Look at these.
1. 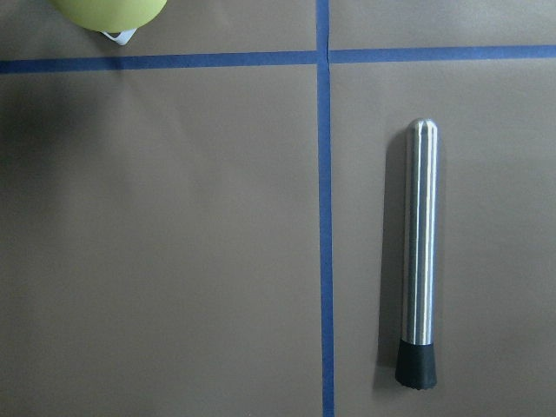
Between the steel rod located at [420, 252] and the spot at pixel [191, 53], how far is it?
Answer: 9.2 inches
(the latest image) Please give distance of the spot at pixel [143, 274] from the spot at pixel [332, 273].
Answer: 6.1 inches
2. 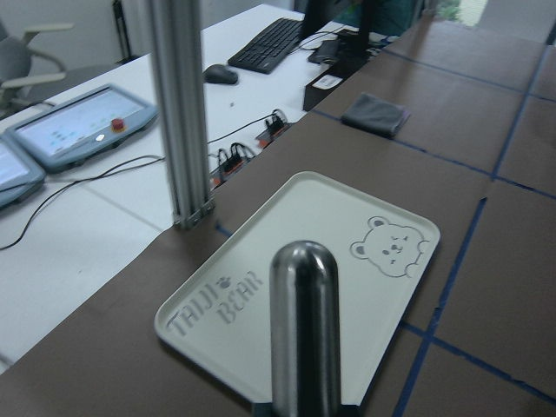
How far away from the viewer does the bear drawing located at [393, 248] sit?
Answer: 24.3 inches
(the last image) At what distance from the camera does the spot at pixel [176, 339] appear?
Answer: 19.5 inches
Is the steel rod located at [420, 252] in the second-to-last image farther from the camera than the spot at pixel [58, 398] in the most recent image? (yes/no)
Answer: no
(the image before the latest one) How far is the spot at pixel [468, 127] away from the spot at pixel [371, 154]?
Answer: 3.1 inches
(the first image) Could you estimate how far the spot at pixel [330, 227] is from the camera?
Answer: 12.9 inches
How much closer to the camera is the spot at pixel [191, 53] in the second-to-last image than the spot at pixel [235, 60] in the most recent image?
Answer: 38.5 inches
